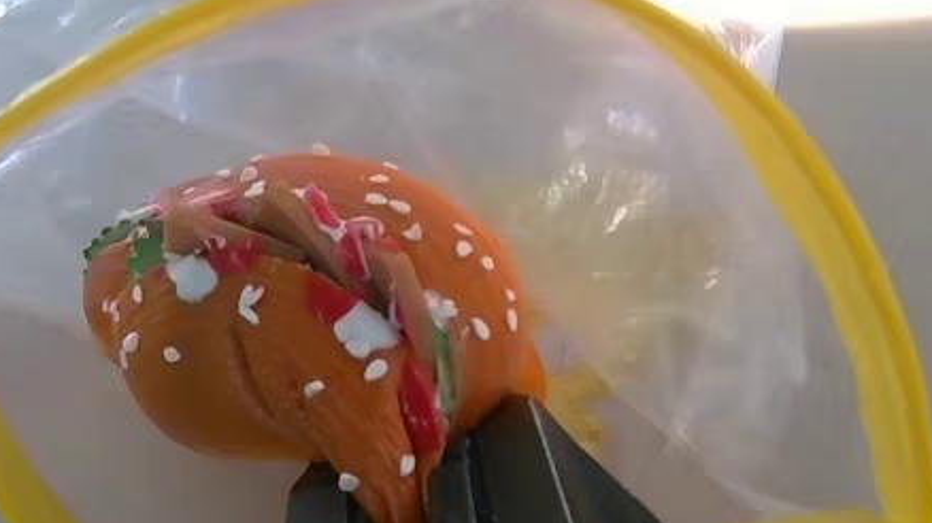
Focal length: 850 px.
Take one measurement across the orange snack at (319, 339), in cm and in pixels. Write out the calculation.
Actual span ≈ 3.7 cm
Edge pixels: (241, 456), (425, 183)
Apparent span = √((425 - 241)² + (456 - 183)²) = 329 px
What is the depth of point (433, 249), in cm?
8.7
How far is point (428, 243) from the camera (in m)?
0.088
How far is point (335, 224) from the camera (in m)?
0.089
